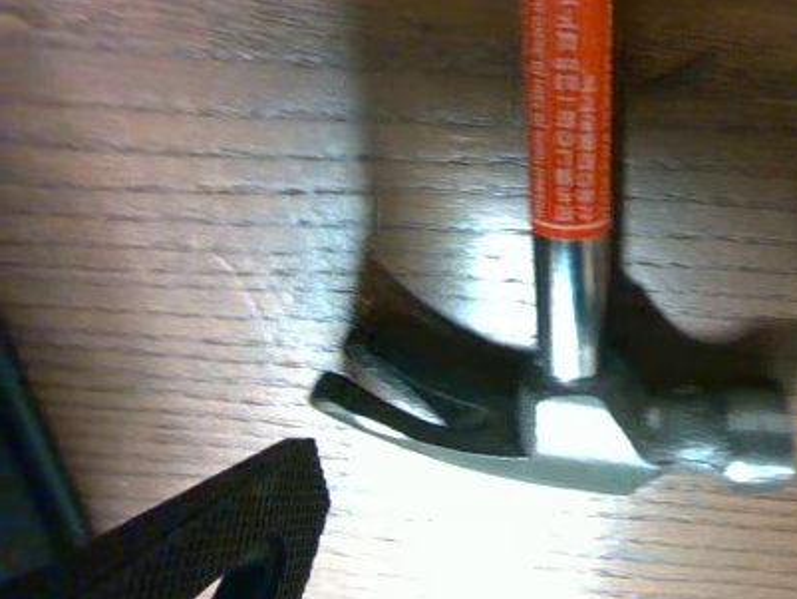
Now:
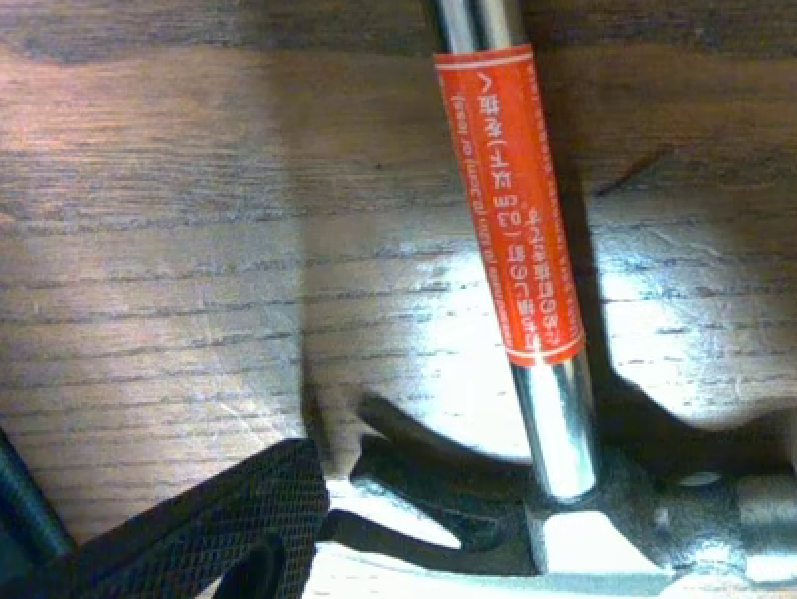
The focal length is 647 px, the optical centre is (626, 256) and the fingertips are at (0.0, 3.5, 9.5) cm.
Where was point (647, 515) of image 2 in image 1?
[640, 410]
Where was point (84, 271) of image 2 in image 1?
[94, 94]
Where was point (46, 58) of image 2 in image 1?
out of view
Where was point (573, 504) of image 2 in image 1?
[572, 387]
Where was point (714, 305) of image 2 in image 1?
[730, 216]
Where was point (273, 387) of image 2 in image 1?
[275, 246]
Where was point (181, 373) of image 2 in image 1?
[181, 218]
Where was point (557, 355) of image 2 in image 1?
[586, 231]
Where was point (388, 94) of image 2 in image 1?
out of view
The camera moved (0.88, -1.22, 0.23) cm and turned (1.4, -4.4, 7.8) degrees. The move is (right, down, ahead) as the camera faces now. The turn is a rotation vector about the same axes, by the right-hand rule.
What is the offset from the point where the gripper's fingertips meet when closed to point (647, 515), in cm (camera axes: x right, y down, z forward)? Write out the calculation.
In image 1: (640, 410)
Lens distortion: small
Without the rotation = (640, 410) rotated by (-1.4, 4.4, -7.8) degrees = (712, 421)
Parallax in y = 421 - 515 = -94 px
Pixels from centre = 421 - 256 = 165 px
Depth = (focal length · move down - pixels from centre · move ahead) / parallax = (647 · (-1.22) - 165 · 0.23) / (-94) = (-789.34 - 37.95) / (-94) = -827.29 / (-94) = 8.8 cm
Right of the camera = (x - centre x) · depth / focal length = (647 - 626) · 8.8 / 647 = 0.3 cm
Down from the camera = (y - centre y) · depth / focal length = (515 - 256) · 8.8 / 647 = 3.5 cm
From the fingertips = (right, down, depth) - fingertips = (0.3, 3.5, 8.8) - (0.0, 3.5, 9.5) = (0.3, 0.0, -0.7) cm
Between the fingers? yes
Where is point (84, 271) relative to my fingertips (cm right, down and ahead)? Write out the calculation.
In image 1: (94, 94)
Lens distortion: small
Without the rotation = (94, 94) rotated by (-1.4, 4.4, -7.8) degrees = (160, 185)
Parallax in y = 185 - 271 = -86 px
Pixels from centre = 185 - 256 = -71 px
Depth = (focal length · move down - pixels from centre · move ahead) / parallax = (647 · (-1.22) - (-71) · 0.23) / (-86) = (-789.34 - (-16.33)) / (-86) = -773.01 / (-86) = 9.0 cm
Right of the camera = (x - centre x) · depth / focal length = (84 - 626) · 9.0 / 647 = -7.5 cm
Down from the camera = (y - centre y) · depth / focal length = (271 - 256) · 9.0 / 647 = 0.2 cm
From the fingertips = (right, down, depth) - fingertips = (-7.5, 0.2, 9.0) - (0.0, 3.5, 9.5) = (-7.5, -3.3, -0.5) cm
Between the fingers? no
